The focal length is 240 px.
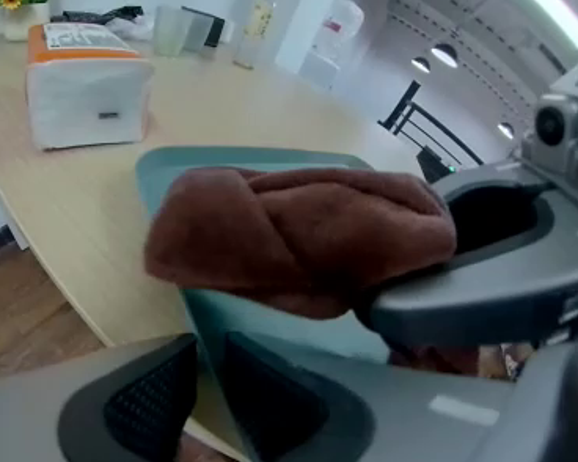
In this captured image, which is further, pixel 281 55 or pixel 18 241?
pixel 281 55

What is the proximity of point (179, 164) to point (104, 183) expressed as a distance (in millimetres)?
60

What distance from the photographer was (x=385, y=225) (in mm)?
90

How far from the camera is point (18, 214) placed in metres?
0.08

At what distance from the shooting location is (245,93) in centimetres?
39.9

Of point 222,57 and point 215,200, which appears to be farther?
point 222,57

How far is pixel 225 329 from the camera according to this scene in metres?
0.12

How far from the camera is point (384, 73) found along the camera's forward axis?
4.23m

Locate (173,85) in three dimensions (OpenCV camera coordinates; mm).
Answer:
(-159, -221, 288)

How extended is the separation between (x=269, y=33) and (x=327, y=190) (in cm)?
141.5

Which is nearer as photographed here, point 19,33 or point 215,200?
point 215,200

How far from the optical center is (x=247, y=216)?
8.7 cm

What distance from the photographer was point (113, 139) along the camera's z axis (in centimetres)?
15.1

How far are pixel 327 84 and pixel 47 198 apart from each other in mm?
2162

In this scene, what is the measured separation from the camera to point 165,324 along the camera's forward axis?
0.335ft

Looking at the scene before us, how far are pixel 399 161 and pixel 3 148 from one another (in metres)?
0.74

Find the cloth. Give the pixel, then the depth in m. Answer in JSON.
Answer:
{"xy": [296, 234], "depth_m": 0.090}

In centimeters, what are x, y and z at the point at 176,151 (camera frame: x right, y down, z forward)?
(-8.3, -6.2, 16.1)
